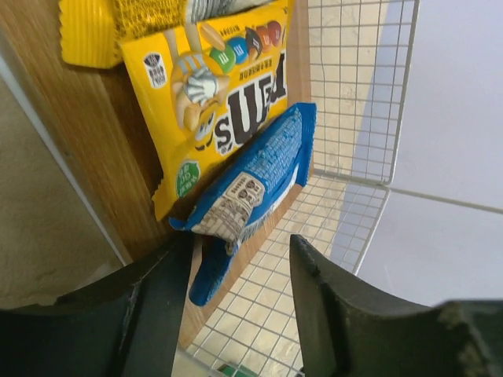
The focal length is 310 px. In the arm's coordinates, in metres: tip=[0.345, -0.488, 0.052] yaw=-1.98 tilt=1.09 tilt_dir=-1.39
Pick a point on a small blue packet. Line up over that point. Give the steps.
Small blue packet: at (240, 200)
Spot straight below the gripper: (239, 241)
Gap right in the image: about -0.007 m
Gap up in the image: about 0.024 m
Image right, in the arm's axes = (cos(yaw), sin(yaw)) = (cos(-1.98), sin(-1.98)) = (-0.398, -0.917)
Image up, in the arm's axes = (-sin(yaw), cos(yaw)) = (0.917, -0.398)
Move = gap right * image right + gap up * image up = -0.007 * (-0.398, -0.917) + 0.024 * (0.917, -0.398) = (0.025, -0.003) m
New position = tip + move = (0.345, -0.488) + (0.025, -0.003) = (0.370, -0.491) m
Length of the move = sqrt(0.025^2 + (-0.003)^2) = 0.025 m
Already lined up (within 0.02 m)? 0.025 >= 0.02, so no
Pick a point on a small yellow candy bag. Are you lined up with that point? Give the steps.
Small yellow candy bag: at (208, 78)
Spot straight below the gripper: (239, 241)
Gap right in the image: about -0.020 m
Gap up in the image: about 0.073 m
Image right, in the arm's axes = (cos(yaw), sin(yaw)) = (cos(-1.98), sin(-1.98)) = (-0.398, -0.917)
Image up, in the arm's axes = (-sin(yaw), cos(yaw)) = (0.917, -0.398)
Move = gap right * image right + gap up * image up = -0.020 * (-0.398, -0.917) + 0.073 * (0.917, -0.398) = (0.075, -0.011) m
New position = tip + move = (0.345, -0.488) + (0.075, -0.011) = (0.420, -0.499) m
Length of the move = sqrt(0.075^2 + (-0.011)^2) = 0.076 m
Lined up (within 0.02 m)? 0.076 >= 0.02, so no
